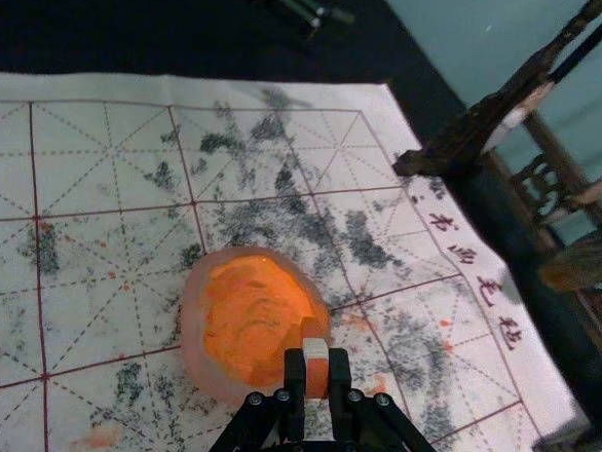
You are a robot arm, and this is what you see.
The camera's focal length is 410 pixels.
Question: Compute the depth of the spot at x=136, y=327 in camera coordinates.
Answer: approximately 23.4 centimetres

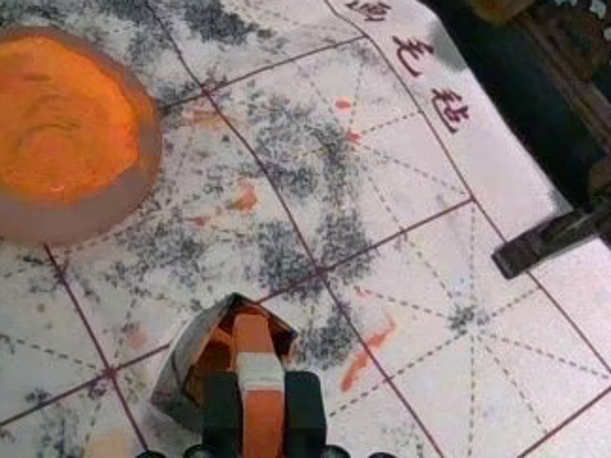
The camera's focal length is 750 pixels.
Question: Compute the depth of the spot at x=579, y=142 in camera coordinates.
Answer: approximately 41.4 centimetres

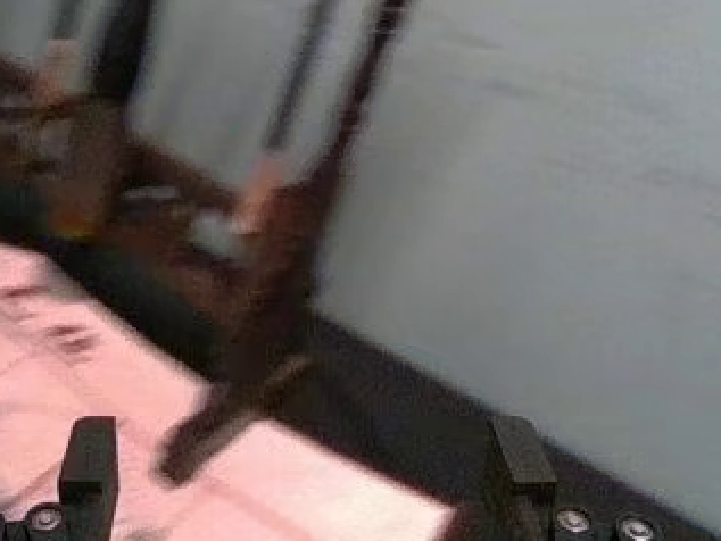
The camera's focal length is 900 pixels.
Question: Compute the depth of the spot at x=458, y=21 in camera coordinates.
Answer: approximately 44.8 centimetres

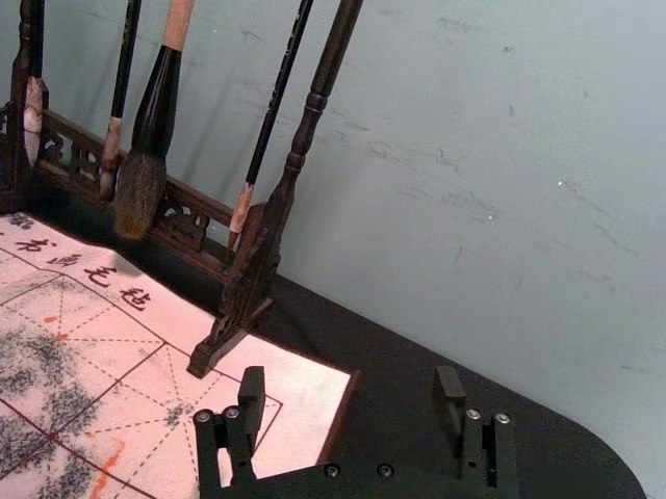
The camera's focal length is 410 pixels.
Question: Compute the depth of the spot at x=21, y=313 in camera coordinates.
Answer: approximately 27.9 centimetres

